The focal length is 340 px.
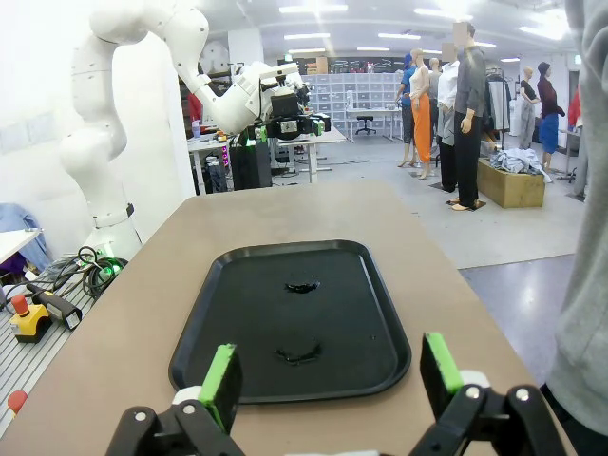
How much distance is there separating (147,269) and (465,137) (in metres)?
3.037

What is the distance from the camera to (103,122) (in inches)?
27.93

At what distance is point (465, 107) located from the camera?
268.9cm

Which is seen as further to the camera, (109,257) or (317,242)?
(109,257)

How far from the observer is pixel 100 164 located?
2.283 feet

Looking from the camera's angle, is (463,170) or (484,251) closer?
(484,251)

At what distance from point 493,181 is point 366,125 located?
316.9cm

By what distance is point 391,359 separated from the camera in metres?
0.348

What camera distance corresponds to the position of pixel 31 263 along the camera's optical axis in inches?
69.21

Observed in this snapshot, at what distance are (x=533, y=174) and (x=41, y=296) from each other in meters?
3.854

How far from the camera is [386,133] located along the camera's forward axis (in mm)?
5971

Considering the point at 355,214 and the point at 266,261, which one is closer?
the point at 266,261

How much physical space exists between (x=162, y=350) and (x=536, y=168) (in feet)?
12.589

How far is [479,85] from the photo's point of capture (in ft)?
8.357

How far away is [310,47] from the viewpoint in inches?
204.04

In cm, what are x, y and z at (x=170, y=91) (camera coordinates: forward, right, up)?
(171.0, -76.2, 82.9)

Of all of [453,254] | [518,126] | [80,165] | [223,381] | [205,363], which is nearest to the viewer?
[223,381]

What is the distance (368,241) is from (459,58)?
9.751ft

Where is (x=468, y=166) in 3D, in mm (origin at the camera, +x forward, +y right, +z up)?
(2919, 1565, 669)

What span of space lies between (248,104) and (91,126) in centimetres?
40.3

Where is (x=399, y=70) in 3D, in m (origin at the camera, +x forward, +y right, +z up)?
(5.476, 1.726, 3.013)

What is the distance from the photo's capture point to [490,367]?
31.3 cm

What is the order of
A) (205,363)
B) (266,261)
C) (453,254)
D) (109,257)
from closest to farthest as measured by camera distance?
(205,363) < (266,261) < (109,257) < (453,254)
